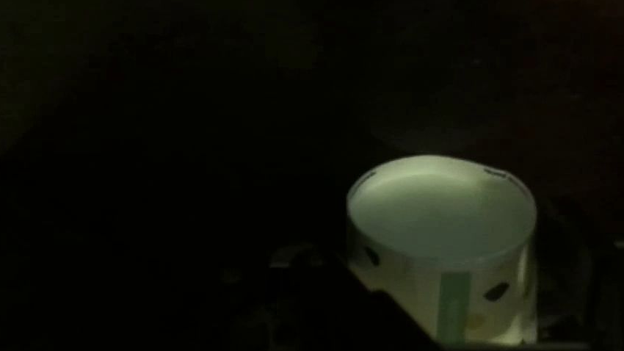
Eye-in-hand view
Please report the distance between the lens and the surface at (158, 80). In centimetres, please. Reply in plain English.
From the viewpoint of this photo, the surface at (158, 80) is 18.6 cm away.

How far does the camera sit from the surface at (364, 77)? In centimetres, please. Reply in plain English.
The z-distance from the camera to the surface at (364, 77) is 17.6 cm.

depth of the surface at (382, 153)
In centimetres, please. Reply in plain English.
The surface at (382, 153) is at a depth of 19.7 cm.

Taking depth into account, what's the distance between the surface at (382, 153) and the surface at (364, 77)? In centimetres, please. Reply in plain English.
The distance separating the surface at (382, 153) and the surface at (364, 77) is roughly 3.3 cm.

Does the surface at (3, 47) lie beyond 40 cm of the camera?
no

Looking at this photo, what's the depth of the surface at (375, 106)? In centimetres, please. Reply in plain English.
The camera sees the surface at (375, 106) at a depth of 18.3 cm.

